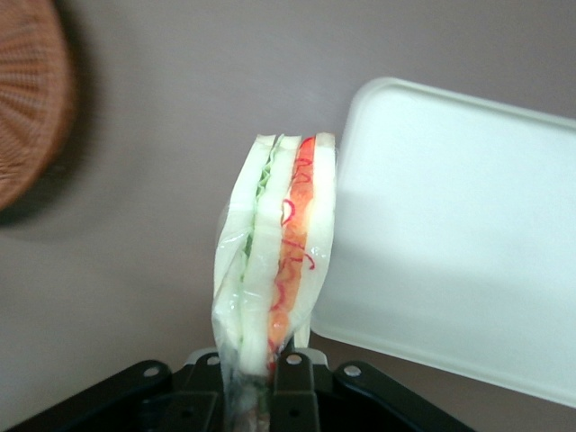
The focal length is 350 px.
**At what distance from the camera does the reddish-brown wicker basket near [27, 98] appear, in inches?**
About 14.0 in

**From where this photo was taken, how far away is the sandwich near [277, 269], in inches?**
About 5.3 in

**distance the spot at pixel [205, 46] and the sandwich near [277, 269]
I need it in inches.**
About 11.7 in

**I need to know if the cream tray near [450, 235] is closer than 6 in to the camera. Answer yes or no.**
No

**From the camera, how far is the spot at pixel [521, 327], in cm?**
About 35.3 cm

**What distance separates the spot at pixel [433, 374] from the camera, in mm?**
About 371 mm

